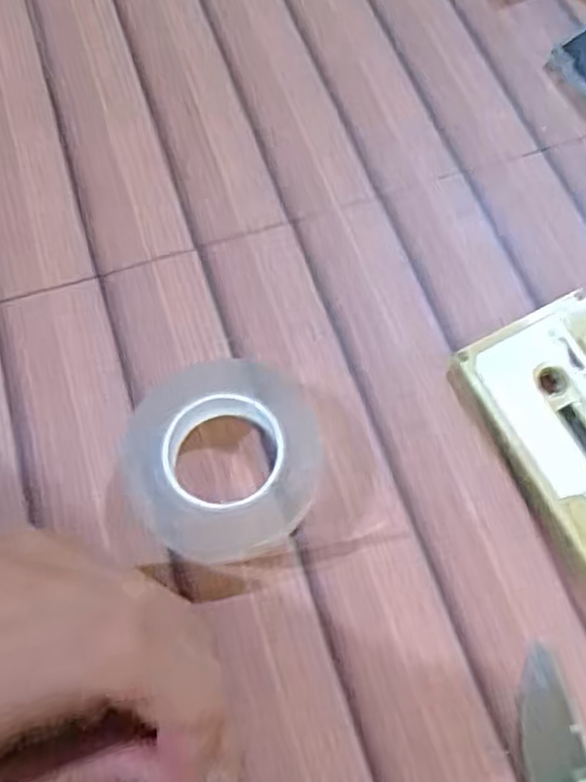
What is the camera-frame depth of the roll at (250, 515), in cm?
26.6
